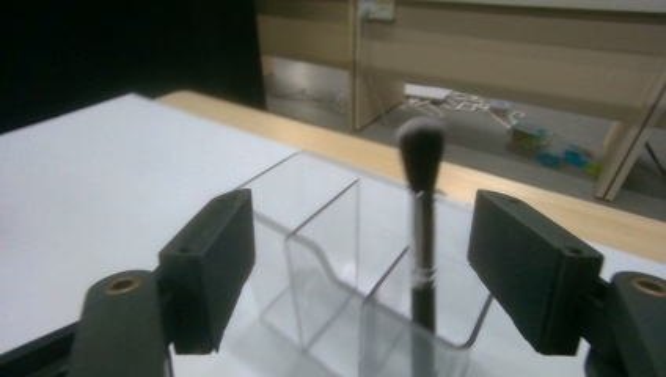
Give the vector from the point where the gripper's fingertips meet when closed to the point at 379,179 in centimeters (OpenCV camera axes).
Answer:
(1.6, -1.1, 7.1)

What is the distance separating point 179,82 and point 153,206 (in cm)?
93.2

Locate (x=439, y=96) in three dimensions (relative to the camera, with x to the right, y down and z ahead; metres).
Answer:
(0.676, -0.586, 2.170)

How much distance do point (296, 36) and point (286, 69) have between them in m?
1.09

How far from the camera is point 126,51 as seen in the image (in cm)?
94.9

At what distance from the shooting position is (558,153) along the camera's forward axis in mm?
1619

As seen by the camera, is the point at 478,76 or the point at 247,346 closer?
the point at 247,346

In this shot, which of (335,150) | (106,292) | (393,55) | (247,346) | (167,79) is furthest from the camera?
(393,55)

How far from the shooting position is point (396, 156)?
0.44 metres

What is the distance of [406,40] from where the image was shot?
57.72 inches

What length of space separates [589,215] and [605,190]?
1.35 m

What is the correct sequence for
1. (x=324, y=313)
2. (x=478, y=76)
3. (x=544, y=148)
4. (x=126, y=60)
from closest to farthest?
(x=324, y=313)
(x=126, y=60)
(x=478, y=76)
(x=544, y=148)

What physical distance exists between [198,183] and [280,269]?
0.761ft

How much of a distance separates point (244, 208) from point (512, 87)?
4.872 feet

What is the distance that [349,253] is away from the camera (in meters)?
0.22

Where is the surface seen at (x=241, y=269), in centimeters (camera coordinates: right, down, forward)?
(-2.4, 2.1, 9.1)

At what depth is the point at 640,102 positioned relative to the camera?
1.14 m

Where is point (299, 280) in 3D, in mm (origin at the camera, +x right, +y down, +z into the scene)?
(-16, 44, 162)

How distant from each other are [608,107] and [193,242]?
60.07 inches

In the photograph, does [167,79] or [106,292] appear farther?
[167,79]

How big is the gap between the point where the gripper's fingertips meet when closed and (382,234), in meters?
0.09

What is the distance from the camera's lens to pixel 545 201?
344 millimetres

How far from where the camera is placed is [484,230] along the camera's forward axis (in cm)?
9.6

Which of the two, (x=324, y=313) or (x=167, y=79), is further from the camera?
(x=167, y=79)

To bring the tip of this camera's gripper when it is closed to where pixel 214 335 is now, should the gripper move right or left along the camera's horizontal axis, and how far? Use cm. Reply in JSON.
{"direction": "left", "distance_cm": 3.4}

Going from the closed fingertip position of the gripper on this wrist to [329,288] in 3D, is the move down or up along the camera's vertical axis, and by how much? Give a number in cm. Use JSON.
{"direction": "down", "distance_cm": 3.6}

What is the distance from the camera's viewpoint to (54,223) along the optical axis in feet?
1.04
